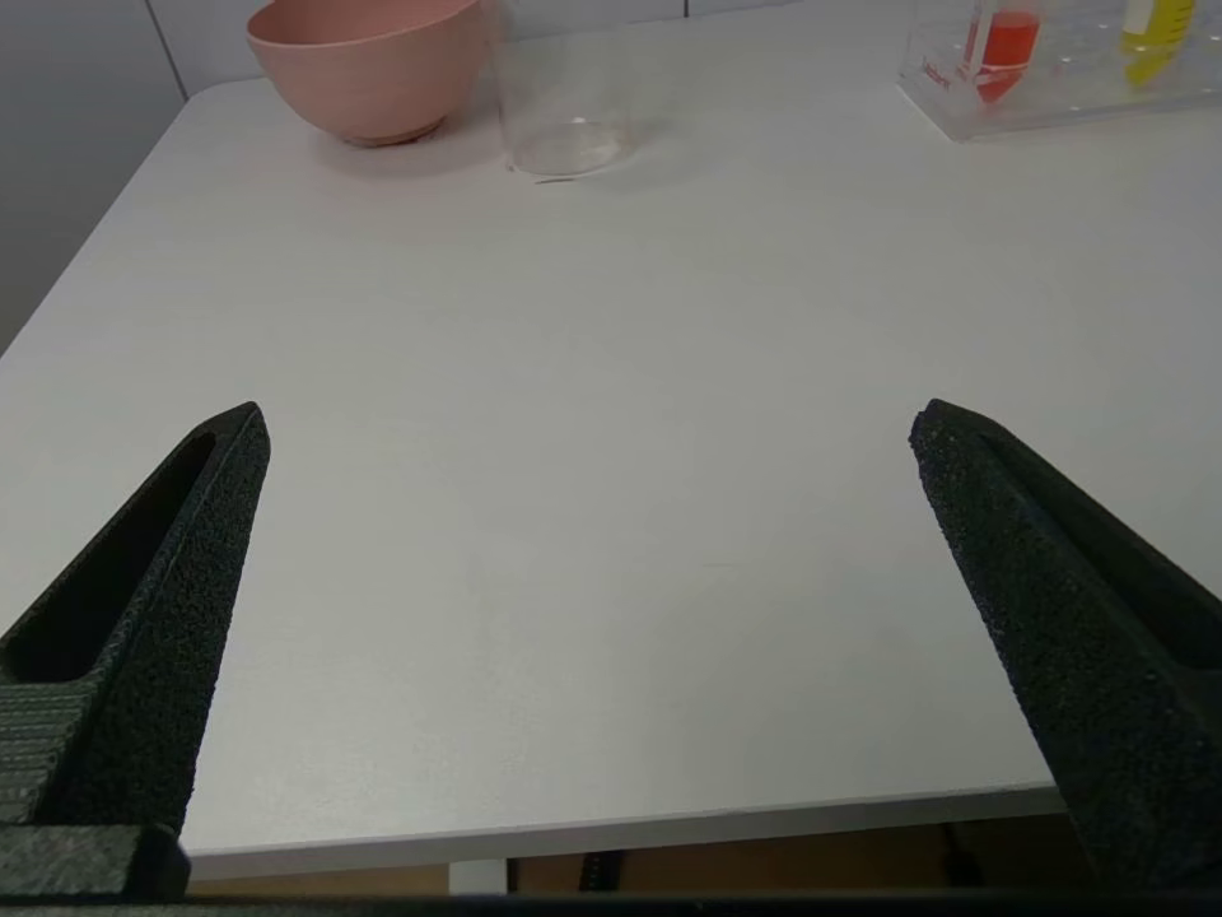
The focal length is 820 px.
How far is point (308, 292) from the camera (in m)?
0.407
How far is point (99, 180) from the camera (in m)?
0.715
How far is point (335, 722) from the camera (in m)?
0.240
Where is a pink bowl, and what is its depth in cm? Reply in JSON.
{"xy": [372, 61], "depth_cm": 45.2}
